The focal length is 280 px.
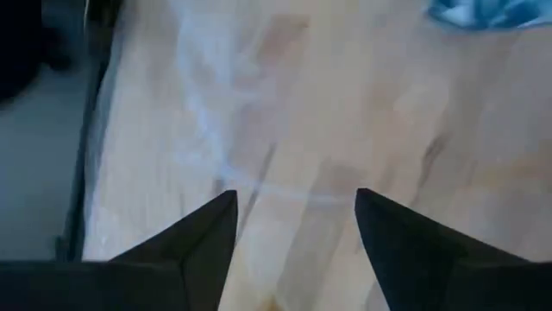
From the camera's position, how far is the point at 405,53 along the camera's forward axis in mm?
237

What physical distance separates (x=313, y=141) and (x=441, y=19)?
0.147m

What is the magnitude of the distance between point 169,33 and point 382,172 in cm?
21.8

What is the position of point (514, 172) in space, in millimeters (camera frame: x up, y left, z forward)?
(-15, -233, 269)

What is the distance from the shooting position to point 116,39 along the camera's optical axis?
21.7cm

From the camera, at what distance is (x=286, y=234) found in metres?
0.268

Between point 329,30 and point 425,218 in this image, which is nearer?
point 425,218

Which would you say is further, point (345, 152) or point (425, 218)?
point (345, 152)

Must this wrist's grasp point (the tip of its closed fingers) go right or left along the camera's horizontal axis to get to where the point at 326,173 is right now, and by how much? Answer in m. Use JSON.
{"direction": "right", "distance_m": 0.036}

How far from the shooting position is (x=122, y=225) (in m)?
0.255

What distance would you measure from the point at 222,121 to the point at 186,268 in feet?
0.627

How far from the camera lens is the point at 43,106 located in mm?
226

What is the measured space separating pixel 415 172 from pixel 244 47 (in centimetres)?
19.0

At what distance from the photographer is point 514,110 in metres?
0.255

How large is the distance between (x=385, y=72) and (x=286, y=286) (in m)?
0.222

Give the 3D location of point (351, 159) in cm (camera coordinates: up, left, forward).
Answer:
(-0.2, -7.0, 25.5)

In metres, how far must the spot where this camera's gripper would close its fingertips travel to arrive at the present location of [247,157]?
0.144

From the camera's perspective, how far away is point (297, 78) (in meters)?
0.235

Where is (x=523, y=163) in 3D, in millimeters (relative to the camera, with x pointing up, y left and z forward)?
(-7, -241, 268)

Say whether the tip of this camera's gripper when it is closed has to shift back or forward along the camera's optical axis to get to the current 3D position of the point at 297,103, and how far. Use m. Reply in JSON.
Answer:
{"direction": "forward", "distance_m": 0.131}

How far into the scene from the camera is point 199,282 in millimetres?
65

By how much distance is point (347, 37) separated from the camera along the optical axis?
0.231m

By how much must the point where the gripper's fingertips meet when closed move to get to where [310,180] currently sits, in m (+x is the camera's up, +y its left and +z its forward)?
(-0.004, -0.022, 0.148)

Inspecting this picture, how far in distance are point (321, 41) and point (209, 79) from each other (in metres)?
0.097
